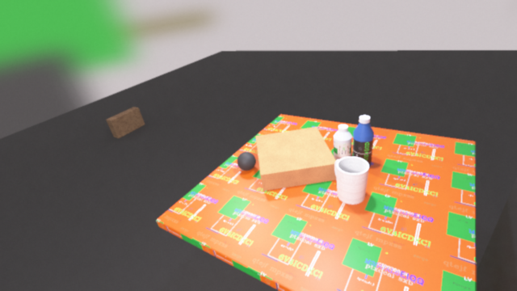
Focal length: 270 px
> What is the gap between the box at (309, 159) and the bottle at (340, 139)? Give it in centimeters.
3
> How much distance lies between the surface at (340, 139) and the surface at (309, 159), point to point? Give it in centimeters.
13
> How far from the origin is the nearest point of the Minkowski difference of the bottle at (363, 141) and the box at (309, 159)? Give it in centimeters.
7
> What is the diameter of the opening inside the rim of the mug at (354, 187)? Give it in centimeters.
7
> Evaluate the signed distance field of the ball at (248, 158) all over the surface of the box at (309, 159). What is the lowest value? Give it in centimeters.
1
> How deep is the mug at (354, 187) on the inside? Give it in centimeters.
10
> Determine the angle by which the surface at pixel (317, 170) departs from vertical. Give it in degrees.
1
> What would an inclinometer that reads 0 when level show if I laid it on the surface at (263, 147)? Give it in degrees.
0
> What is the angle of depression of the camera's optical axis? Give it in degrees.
30
